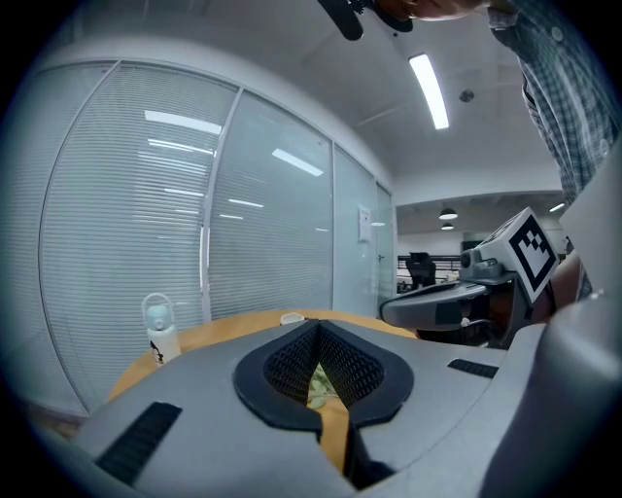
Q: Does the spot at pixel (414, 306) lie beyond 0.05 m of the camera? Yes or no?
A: yes
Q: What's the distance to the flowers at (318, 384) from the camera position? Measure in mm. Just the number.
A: 291
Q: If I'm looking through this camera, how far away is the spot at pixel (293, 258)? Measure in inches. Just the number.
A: 43.0
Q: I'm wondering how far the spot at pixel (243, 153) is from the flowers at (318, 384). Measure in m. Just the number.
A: 1.205
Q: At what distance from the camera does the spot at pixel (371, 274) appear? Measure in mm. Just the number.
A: 1993
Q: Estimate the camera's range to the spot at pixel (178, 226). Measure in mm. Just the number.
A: 591
